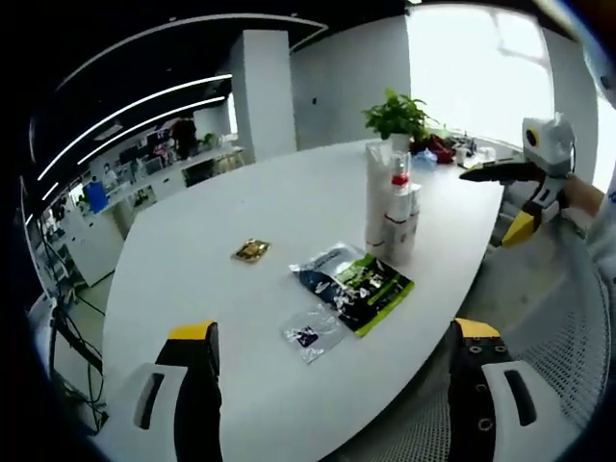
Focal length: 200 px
depth check: the spot at x=370, y=107 vs the spot at x=481, y=140, which is farther
Answer:
spot at x=370, y=107
Which is closer to where the photo was taken from, the spot at x=297, y=409 or the spot at x=252, y=86?
Answer:
spot at x=297, y=409
Determine the distance from the spot at x=252, y=86 to the spot at x=481, y=140. Answer in feet.
Answer:
9.2
